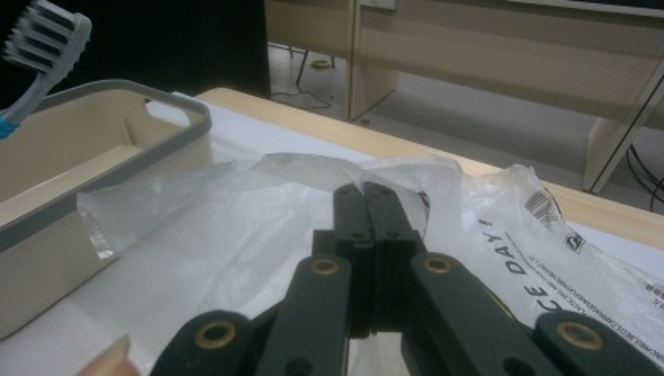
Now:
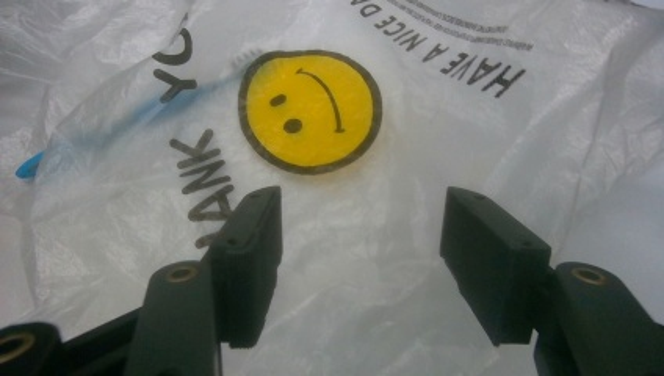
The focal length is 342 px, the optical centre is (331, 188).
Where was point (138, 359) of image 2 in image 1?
on the gripper
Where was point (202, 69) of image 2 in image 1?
hidden
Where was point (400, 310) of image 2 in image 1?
out of view
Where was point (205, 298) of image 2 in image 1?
on the gripper
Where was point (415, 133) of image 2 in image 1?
out of view
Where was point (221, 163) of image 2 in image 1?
out of view
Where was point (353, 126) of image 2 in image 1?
out of view
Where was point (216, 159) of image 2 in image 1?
out of view
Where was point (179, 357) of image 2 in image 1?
on the gripper
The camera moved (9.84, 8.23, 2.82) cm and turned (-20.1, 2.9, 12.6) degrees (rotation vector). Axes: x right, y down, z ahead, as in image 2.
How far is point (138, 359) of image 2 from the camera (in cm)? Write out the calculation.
In image 1: it moves with the camera, so can't triangulate
Depth by eye ≈ 4.8 cm
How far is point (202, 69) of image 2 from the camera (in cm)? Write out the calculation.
In image 1: hidden, so can't triangulate
Depth by eye ≈ 26.5 cm
